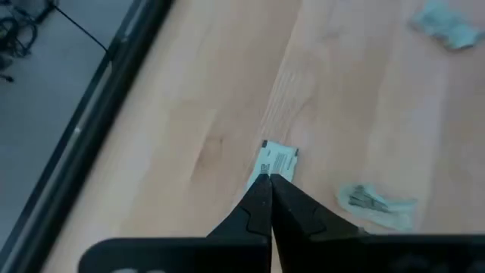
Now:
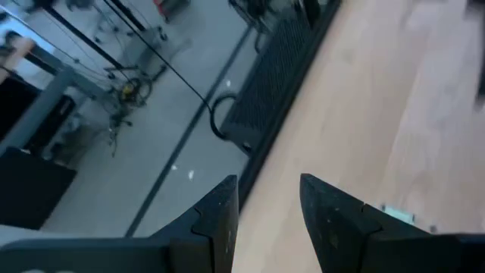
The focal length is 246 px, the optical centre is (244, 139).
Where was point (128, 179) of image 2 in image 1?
[17, 149]
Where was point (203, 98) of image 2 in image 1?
[106, 48]
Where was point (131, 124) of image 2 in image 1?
[12, 80]
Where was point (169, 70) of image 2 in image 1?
[56, 11]
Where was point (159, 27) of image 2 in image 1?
out of view
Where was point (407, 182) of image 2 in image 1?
[292, 110]
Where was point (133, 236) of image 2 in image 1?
[32, 215]
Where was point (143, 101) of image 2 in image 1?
[26, 49]
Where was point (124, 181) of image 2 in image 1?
[11, 153]
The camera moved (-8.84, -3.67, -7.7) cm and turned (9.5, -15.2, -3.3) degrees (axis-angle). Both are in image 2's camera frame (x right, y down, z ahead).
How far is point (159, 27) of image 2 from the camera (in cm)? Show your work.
Match in image 1: out of view, so can't triangulate
Depth by eye ~ 268.5 cm
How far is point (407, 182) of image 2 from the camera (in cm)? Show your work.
Match in image 1: (292, 110)
Lens distortion: small
With the camera's turn undone = (292, 110) rotated by (-9.5, 15.2, 3.3) degrees = (365, 155)
Parallax in x = 365 - 407 = -42 px
Pixels from centre = 365 - 244 = 121 px
Depth = (focal length * move right - pixels from centre * move ahead) / parallax = (246 * (-8.84) - 121 * (-7.7)) / (-42) = (-2174.64 - (-931.7)) / (-42) = -1242.94 / (-42) = 29.6 cm
